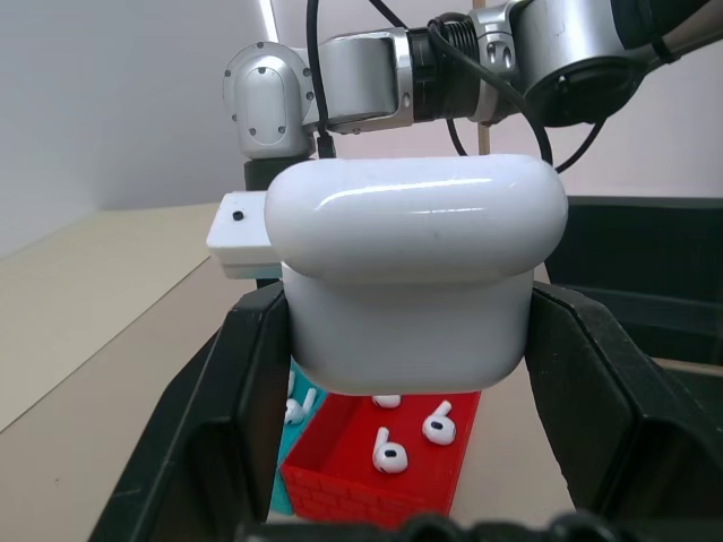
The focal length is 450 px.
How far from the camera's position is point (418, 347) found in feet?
0.293

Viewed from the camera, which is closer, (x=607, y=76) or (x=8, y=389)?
(x=607, y=76)

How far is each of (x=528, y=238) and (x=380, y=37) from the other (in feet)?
0.735

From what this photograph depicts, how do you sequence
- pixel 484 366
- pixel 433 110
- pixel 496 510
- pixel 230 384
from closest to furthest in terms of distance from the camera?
pixel 230 384
pixel 484 366
pixel 496 510
pixel 433 110

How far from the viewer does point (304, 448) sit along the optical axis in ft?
0.742

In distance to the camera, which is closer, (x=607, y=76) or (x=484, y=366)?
(x=484, y=366)

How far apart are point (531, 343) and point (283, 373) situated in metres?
0.051

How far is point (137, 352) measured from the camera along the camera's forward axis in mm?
376

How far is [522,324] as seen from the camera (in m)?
0.089

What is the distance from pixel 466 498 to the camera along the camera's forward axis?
0.210m

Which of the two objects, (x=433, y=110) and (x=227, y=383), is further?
(x=433, y=110)

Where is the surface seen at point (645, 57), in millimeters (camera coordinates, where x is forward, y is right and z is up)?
(238, 154, 116)

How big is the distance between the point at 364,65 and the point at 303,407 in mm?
206

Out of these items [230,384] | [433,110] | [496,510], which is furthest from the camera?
[433,110]

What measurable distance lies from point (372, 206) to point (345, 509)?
17.2cm

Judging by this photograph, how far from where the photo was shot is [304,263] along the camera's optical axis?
2.98 inches

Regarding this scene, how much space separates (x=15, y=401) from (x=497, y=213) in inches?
15.96

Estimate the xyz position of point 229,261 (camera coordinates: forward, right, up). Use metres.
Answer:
(0.207, -0.061, 0.004)

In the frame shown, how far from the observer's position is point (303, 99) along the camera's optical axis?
0.853 feet

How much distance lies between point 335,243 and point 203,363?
2.8cm

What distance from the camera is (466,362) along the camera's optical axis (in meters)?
0.090

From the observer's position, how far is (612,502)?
0.213 feet

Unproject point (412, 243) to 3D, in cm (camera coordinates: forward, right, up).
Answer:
(7.2, 0.8, 0.4)
